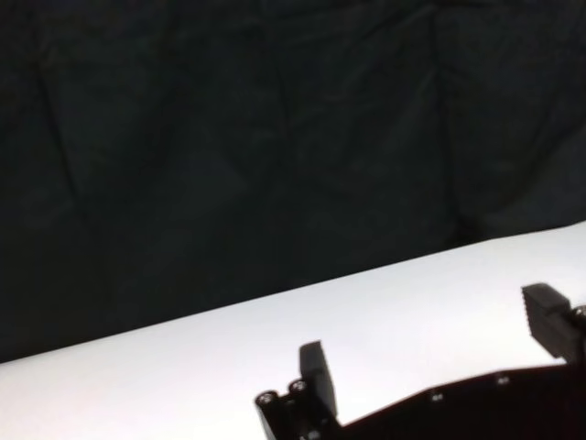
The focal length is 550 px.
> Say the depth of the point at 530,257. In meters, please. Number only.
0.533
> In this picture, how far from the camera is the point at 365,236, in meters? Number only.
0.586
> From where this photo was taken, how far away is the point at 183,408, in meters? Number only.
0.398
